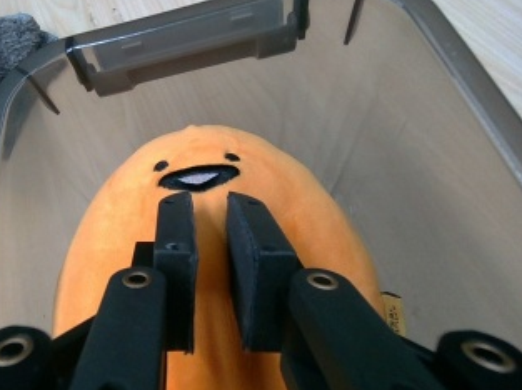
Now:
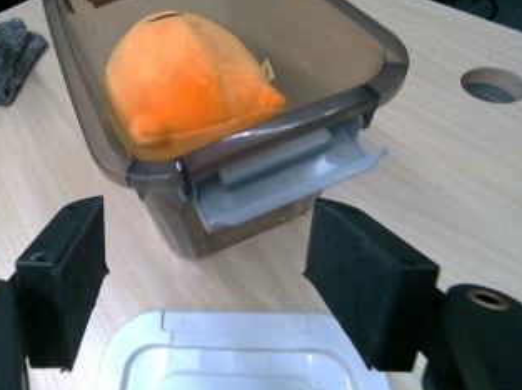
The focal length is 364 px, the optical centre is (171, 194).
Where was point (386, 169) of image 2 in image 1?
out of view
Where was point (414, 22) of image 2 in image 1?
out of view
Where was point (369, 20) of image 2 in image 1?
out of view
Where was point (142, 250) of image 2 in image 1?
out of view
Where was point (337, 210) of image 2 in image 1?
on the gripper
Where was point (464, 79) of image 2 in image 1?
out of view
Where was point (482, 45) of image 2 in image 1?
out of view
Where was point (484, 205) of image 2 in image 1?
out of view
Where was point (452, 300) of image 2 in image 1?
on the gripper
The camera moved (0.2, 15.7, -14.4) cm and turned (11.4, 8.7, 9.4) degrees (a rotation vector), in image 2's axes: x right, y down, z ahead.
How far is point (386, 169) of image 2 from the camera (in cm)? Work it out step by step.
Match in image 1: out of view, so can't triangulate
Estimated depth ≈ 28.9 cm
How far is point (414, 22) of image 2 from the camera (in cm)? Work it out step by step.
Match in image 1: out of view, so can't triangulate
Estimated depth ≈ 38.8 cm
